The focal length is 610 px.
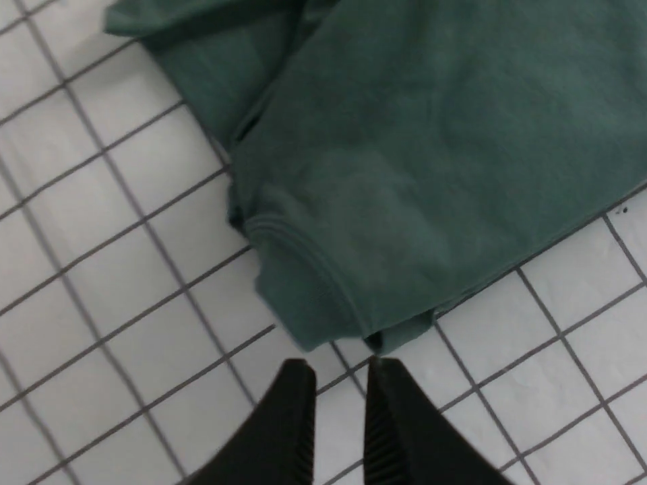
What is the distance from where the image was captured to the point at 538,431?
0.959ft

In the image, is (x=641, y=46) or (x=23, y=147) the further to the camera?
(x=23, y=147)

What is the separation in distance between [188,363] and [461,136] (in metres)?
0.168

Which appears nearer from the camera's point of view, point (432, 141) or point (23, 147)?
point (432, 141)

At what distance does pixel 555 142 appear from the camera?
252mm

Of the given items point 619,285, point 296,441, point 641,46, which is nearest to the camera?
point 296,441

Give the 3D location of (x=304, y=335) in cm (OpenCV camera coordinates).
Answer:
(-0.7, 3.8, 24.4)

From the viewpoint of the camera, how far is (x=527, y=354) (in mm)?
294

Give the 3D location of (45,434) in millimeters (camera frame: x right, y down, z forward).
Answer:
(-137, 94, 301)

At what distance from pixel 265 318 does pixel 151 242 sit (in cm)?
6.7

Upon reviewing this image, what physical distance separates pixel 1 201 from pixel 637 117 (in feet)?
0.968

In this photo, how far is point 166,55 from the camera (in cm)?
29.7

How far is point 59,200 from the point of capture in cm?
30.4

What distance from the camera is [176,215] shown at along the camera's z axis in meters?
0.301

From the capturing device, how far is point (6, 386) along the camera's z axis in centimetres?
30.2

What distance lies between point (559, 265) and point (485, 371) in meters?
0.062

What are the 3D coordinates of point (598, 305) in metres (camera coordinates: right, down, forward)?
(0.132, 0.030, 0.293)

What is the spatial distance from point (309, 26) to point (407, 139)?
76mm

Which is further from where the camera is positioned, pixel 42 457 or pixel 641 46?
pixel 42 457

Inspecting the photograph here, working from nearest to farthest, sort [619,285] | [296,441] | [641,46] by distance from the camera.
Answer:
[296,441]
[641,46]
[619,285]

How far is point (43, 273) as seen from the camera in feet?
0.993

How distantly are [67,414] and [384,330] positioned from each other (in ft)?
0.531

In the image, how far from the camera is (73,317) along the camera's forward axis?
301 millimetres
